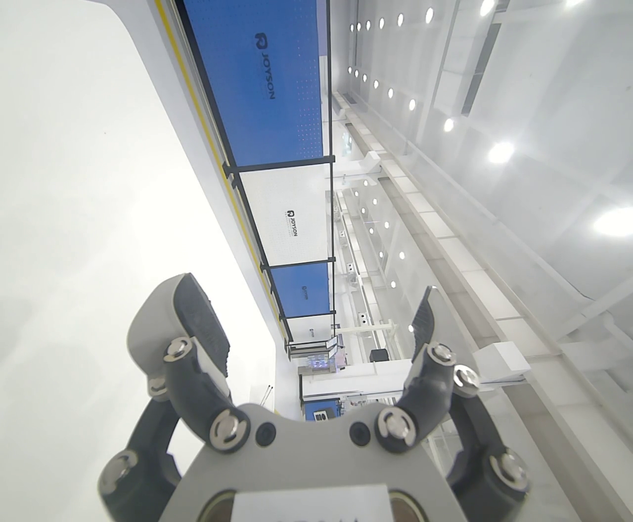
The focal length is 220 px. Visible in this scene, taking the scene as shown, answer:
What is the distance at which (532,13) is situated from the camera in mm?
2509

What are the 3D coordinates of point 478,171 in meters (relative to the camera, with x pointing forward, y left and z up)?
(3.449, -2.629, 1.471)

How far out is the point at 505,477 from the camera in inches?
2.39

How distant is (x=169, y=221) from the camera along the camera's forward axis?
319 millimetres

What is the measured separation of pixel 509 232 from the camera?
3086 millimetres

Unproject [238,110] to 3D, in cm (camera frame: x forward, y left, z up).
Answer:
(162.1, 52.4, 113.5)

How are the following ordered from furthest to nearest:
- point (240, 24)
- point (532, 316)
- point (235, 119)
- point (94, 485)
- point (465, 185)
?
1. point (465, 185)
2. point (532, 316)
3. point (235, 119)
4. point (240, 24)
5. point (94, 485)

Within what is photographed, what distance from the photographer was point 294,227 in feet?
7.153

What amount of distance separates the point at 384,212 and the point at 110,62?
229.14 inches

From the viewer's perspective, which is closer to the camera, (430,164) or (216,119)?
(216,119)

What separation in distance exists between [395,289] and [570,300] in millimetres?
2775

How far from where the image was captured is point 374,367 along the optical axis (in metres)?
3.369

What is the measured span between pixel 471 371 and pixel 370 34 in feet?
27.433

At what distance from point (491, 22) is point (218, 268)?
480.1 cm

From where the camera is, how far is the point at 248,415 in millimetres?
63

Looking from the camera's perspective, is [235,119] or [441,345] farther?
[235,119]

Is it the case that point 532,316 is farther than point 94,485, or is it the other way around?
point 532,316

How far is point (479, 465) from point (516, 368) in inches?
133.94

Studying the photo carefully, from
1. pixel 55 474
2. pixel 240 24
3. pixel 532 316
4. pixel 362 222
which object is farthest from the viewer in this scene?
pixel 362 222

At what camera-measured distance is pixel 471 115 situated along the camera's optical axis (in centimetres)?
343.5

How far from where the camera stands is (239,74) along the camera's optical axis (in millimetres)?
1489

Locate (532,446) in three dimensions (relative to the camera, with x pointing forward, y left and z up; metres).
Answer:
(2.564, -2.586, -2.100)

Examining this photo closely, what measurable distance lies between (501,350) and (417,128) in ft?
14.432
